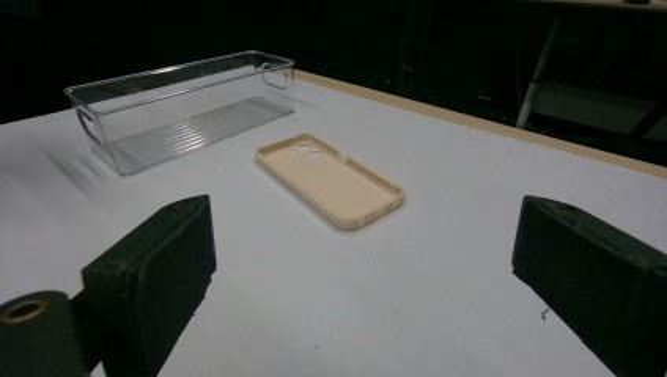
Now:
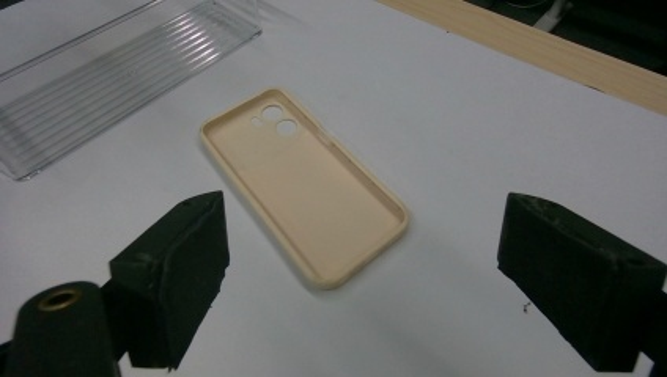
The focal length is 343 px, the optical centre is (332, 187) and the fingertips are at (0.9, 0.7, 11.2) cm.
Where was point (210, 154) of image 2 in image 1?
[260, 166]
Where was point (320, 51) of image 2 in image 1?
[336, 121]
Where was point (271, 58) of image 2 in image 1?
[302, 125]
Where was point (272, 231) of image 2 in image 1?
[306, 201]
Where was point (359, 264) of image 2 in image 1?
[370, 214]
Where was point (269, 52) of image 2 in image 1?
[300, 122]
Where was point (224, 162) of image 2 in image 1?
[272, 168]
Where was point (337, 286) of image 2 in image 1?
[353, 229]
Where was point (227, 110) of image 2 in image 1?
[273, 143]
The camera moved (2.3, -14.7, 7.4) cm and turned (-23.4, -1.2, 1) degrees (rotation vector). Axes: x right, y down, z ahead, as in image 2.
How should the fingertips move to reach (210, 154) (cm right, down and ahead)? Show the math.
In image 1: (260, 166)
Lens distortion: small
With the camera's turn undone = (260, 166) rotated by (23.4, 1.2, -1) degrees = (258, 15)
Disparity in y = 15 - 154 = -139 px
Pixels from centre = 15 - 187 = -172 px
Depth = (focal length * move down - pixels from centre * move ahead) / disparity = (343 * (-14.7) - (-172) * 7.4) / (-139) = (-5042.1 - (-1272.8)) / (-139) = -3769.3 / (-139) = 27.1 cm
Right of the camera = (x - centre x) * depth / focal length = (210 - 332) * 27.1 / 343 = -9.6 cm
Down from the camera = (y - centre y) * depth / focal length = (154 - 187) * 27.1 / 343 = -2.6 cm
Offset = (right, down, depth) - fingertips = (-9.6, -2.6, 27.1) - (0.9, 0.7, 11.2) = (-10.5, -3.3, 15.9) cm
Between the fingers? no
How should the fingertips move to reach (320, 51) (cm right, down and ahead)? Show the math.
In image 1: (336, 121)
Lens distortion: small
With the camera's turn undone = (336, 121) rotated by (23.4, 1.2, -1) degrees = (342, -47)
Disparity in y = -47 - 51 = -98 px
Pixels from centre = -47 - 187 = -234 px
Depth = (focal length * move down - pixels from centre * move ahead) / disparity = (343 * (-14.7) - (-234) * 7.4) / (-98) = (-5042.1 - (-1731.6)) / (-98) = -3310.5 / (-98) = 33.8 cm
Right of the camera: about -1.3 cm
Down from the camera: about -13.6 cm
Offset = (right, down, depth) - fingertips = (-1.3, -13.6, 33.8) - (0.9, 0.7, 11.2) = (-2.2, -14.3, 22.6) cm
Between the fingers? no
